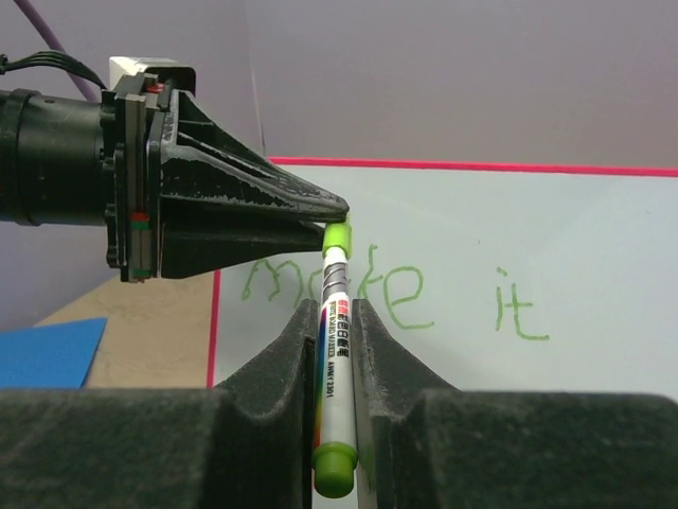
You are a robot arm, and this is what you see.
> At what distance from the camera does the white marker at [332, 351] appear (cm)? Answer in JSON.
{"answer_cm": 11.7}
> So how far away from us is the point at [338, 416] in this picture (cm)? Answer in JSON.
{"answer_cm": 9.8}
> Could you estimate how far the point at [159, 52] is from the camera (cm)? Answer in JSON.
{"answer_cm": 68.2}
> What depth does the camera see the point at [123, 370] at (cm)? Answer in JSON.
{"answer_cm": 53.9}
> What distance is there between the point at [123, 370] and the point at [666, 36] (cm)? Answer in JSON.
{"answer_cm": 72.9}
> Tell me the distance from the viewpoint to the point at [666, 36]. I need it in cm. Answer in JSON.
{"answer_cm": 51.1}
